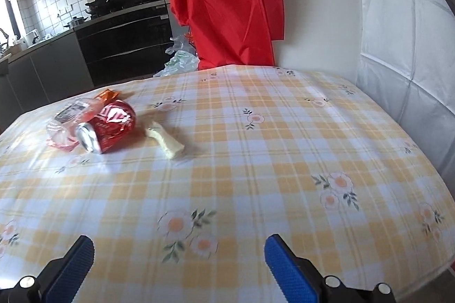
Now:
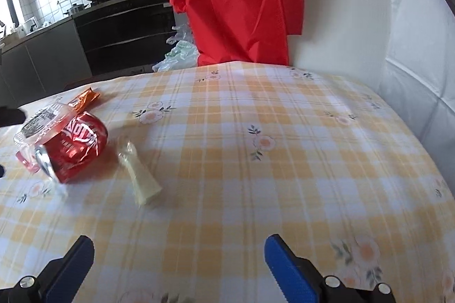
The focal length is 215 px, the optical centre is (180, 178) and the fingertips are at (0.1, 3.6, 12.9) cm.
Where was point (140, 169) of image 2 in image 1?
[166, 135]
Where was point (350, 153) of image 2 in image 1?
[323, 123]
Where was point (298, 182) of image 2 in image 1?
[281, 140]
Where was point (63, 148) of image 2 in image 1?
[100, 127]
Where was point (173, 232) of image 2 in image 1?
[195, 172]
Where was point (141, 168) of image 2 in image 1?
[167, 135]
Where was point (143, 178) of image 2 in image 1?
[169, 141]
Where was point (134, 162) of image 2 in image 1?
[161, 132]
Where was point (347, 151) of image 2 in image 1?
[321, 122]
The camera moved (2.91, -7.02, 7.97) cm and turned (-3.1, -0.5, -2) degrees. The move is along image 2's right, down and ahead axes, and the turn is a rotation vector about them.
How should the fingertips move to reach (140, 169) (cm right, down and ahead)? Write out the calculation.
In image 1: (166, 135)
Lens distortion: small
Without the rotation = (166, 135) rotated by (3.1, 0.5, 2) degrees = (169, 122)
Disparity in y = 122 - 169 = -47 px
Pixels from centre = 122 - 178 = -56 px
Depth = (focal length * move down - pixels from centre * move ahead) / disparity = (215 * (-7.02) - (-56) * 7.97) / (-47) = (-1509.3 - (-446.32)) / (-47) = -1062.98 / (-47) = 22.6 cm
Right of the camera = (x - centre x) * depth / focal length = (140 - 180) * 22.6 / 215 = -4.2 cm
Down from the camera = (y - centre y) * depth / focal length = (169 - 178) * 22.6 / 215 = -0.9 cm
From the fingertips = (right, down, depth) - fingertips = (-4.2, -0.9, 22.6) - (0.1, 3.6, 12.9) = (-4.3, -4.5, 9.7) cm
Is that point where the fingertips would close? no
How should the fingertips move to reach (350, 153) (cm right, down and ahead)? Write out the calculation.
In image 1: (323, 123)
Lens distortion: too large to triangulate
Depth ≈ 21.9 cm
Right of the camera ≈ 22.9 cm
Down from the camera ≈ -3.3 cm
From the fingertips = (right, down, depth) - fingertips = (22.9, -3.3, 21.9) - (0.1, 3.6, 12.9) = (22.8, -6.9, 9.0) cm
Is that point where the fingertips would close? no
